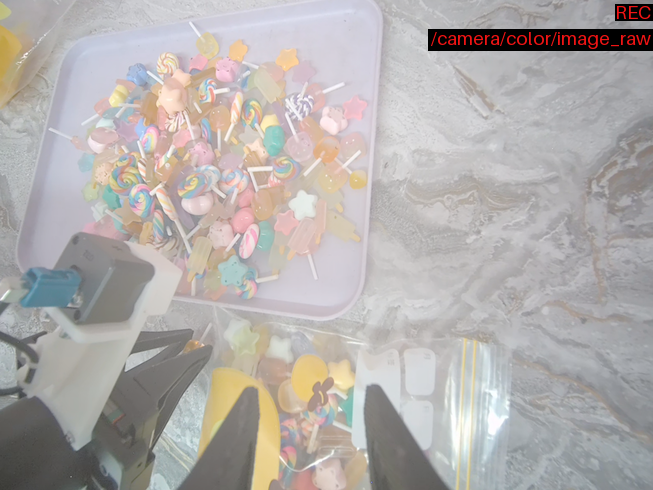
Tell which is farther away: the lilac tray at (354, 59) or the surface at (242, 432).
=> the lilac tray at (354, 59)
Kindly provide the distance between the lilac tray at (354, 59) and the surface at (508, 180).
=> 16.1 cm
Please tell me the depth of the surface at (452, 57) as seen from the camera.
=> 24.2 cm
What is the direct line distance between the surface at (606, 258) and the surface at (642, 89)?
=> 11.6 cm
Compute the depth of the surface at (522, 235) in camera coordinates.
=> 21.3 cm
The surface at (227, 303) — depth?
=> 23.2 cm
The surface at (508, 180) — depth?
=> 22.0 cm
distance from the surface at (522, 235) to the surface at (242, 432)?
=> 21.9 cm
